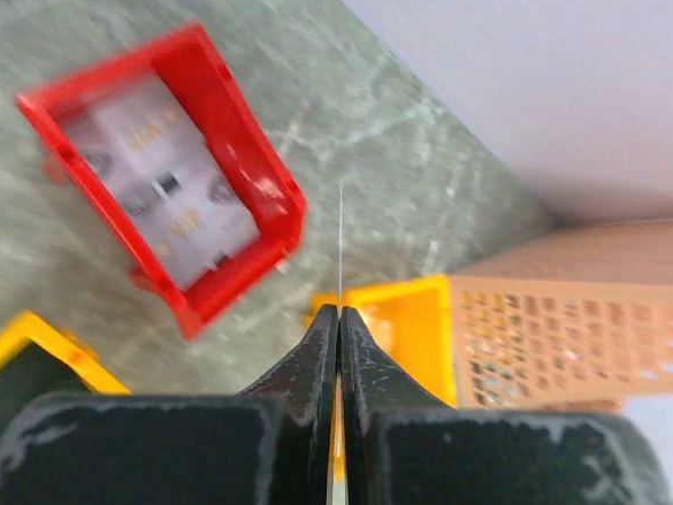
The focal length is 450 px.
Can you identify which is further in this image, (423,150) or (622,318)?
(423,150)

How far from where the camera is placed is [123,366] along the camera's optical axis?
13.16 inches

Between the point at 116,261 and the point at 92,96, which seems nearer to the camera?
the point at 92,96

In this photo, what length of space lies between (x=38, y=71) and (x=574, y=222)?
0.70 metres

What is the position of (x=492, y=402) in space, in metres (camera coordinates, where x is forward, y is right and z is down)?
(0.528, 0.186, 0.178)

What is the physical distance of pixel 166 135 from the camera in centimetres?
33.6

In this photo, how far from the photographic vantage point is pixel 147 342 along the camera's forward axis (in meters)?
0.34

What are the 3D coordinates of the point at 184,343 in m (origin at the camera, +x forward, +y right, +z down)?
(0.360, -0.121, 0.072)

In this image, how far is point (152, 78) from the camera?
1.079 feet

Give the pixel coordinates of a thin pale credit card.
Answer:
[341, 226]

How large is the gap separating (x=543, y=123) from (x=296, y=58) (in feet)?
0.98

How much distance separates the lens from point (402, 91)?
1.653 ft

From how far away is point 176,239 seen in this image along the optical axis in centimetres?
34.1

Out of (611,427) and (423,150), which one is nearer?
(611,427)

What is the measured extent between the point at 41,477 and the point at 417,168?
20.09 inches

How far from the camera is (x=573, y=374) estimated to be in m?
0.44

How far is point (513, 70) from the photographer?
46.6 centimetres

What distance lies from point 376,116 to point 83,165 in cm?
31.1
